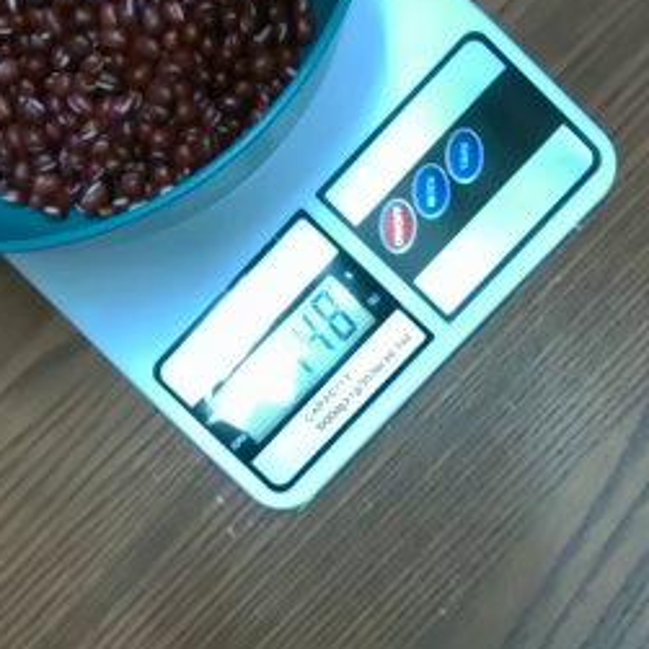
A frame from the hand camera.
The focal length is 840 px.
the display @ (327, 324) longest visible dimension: 2.1 in
